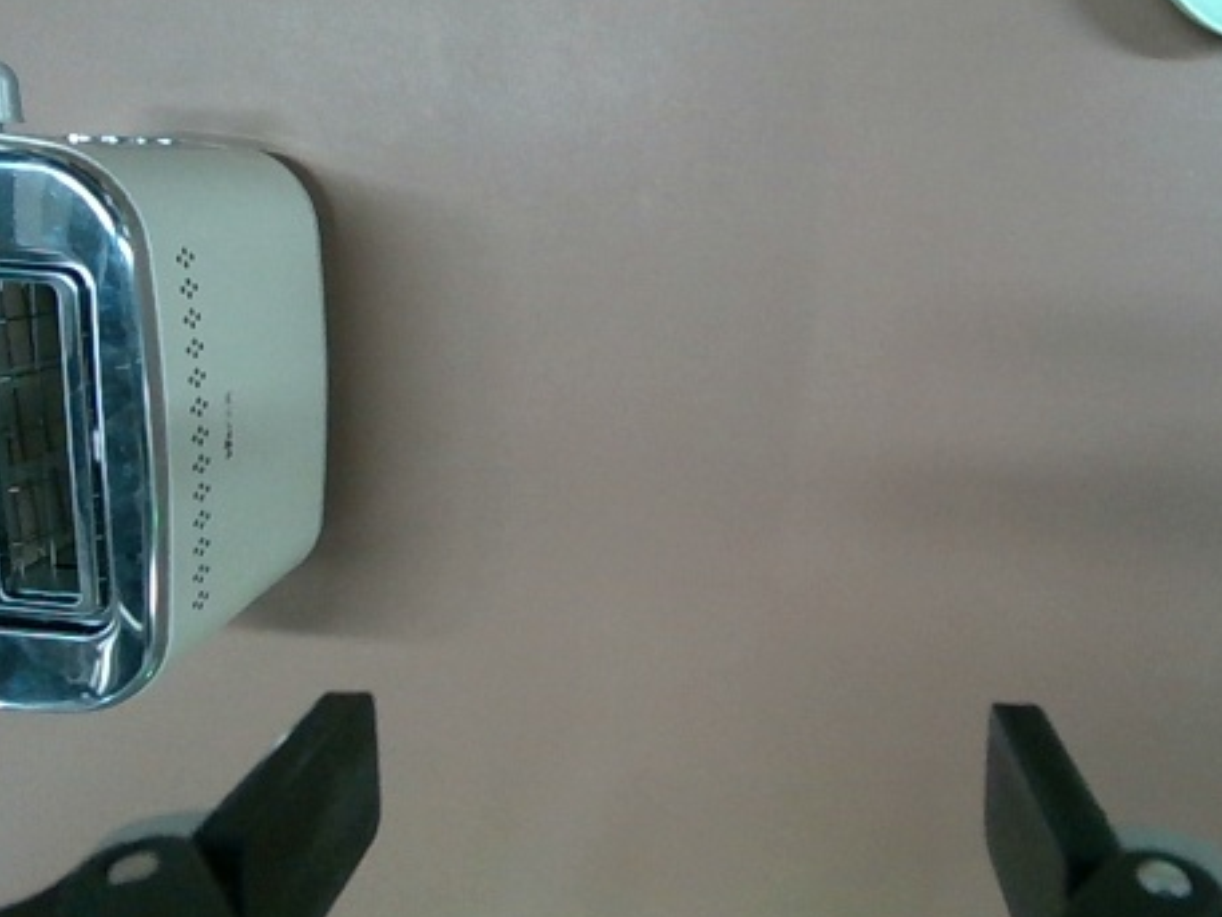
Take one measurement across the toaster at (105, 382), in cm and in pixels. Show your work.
True size ≈ 25.6 cm
Opposite edges: (105, 135), (105, 704)
Apparent size = 704 - 135 = 569 px
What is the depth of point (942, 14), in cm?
54.6
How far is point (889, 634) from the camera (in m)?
0.614
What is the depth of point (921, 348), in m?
0.581
